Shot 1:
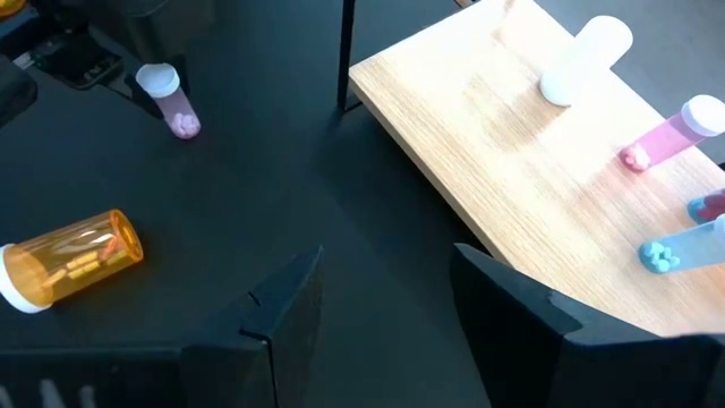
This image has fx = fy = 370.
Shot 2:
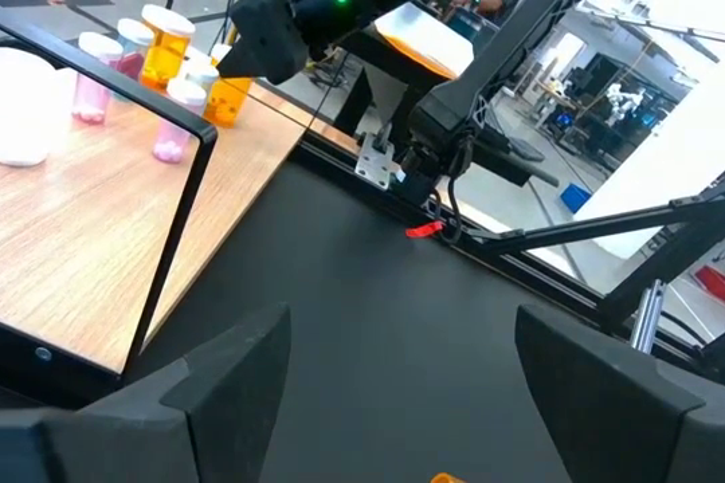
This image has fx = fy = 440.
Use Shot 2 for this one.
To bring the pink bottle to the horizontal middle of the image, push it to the right.
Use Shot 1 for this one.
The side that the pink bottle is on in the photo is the right.
